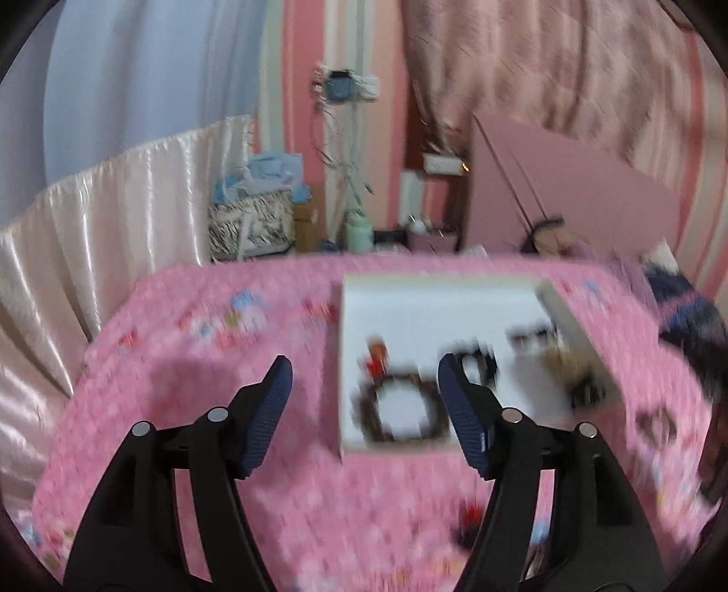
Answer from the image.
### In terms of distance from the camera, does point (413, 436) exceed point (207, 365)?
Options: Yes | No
No

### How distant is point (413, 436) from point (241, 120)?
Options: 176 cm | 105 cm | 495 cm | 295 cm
105 cm

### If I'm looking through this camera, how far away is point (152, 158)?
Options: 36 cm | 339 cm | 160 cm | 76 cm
36 cm

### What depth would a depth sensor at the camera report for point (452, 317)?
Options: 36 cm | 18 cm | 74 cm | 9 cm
36 cm

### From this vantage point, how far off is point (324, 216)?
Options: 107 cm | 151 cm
107 cm

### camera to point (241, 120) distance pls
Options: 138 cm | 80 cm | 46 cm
80 cm

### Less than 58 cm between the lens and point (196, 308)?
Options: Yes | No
Yes

